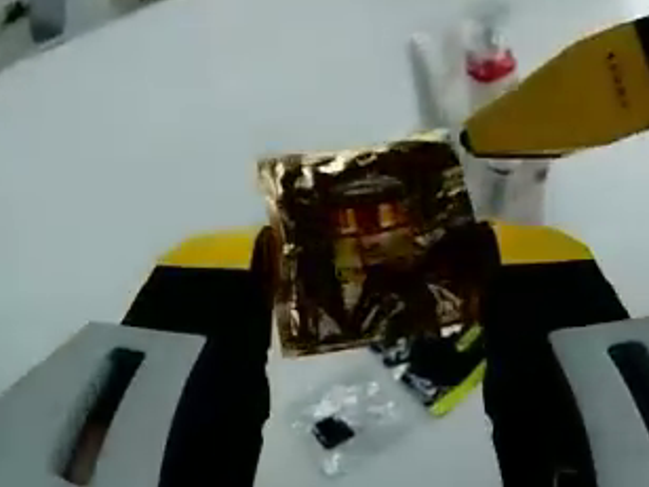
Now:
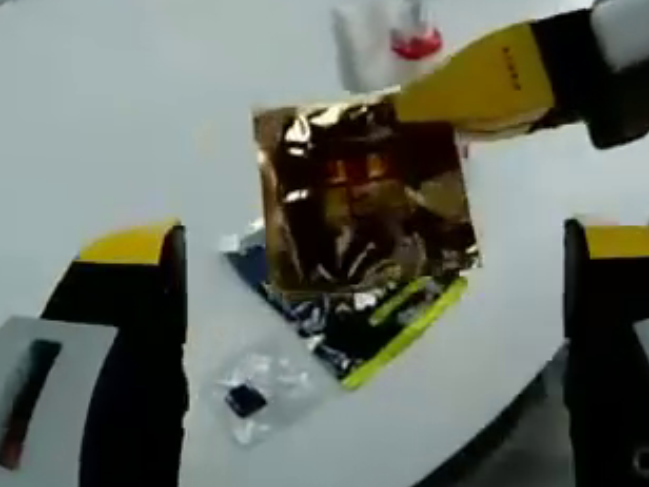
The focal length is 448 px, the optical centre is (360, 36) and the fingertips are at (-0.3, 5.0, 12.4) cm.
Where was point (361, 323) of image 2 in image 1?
[447, 349]
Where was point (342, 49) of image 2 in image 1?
[419, 77]
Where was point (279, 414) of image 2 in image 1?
[367, 443]
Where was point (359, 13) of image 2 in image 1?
[434, 39]
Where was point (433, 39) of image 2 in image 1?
[505, 59]
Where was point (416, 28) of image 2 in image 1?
[488, 49]
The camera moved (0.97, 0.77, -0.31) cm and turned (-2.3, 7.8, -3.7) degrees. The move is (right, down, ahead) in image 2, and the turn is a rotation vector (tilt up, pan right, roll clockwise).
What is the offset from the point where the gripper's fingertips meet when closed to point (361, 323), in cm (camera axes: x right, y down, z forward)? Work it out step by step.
Match in image 1: (447, 349)
Lens distortion: too large to triangulate
Estimated depth ≈ 25.7 cm
Right of the camera ≈ 0.0 cm
Down from the camera ≈ 19.3 cm
Offset = (right, down, depth) − fingertips = (0.0, 19.3, 25.7) − (-0.3, 5.0, 12.4) = (0.3, 14.3, 13.3) cm
If I closed now, would that point be between the fingertips? no
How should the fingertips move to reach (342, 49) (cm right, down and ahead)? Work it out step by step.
Match in image 1: (419, 77)
Lens distortion: too large to triangulate
Estimated depth ≈ 28.6 cm
Right of the camera = (x − centre x) × depth / focal length = (342 − 360) × 28.6 / 448 = -1.1 cm
Down from the camera = (y − centre y) × depth / focal length = (49 − 36) × 28.6 / 448 = 0.8 cm
Offset = (right, down, depth) − fingertips = (-1.1, 0.8, 28.6) − (-0.3, 5.0, 12.4) = (-0.8, -4.2, 16.2) cm
If I closed now, would that point be between the fingertips? no
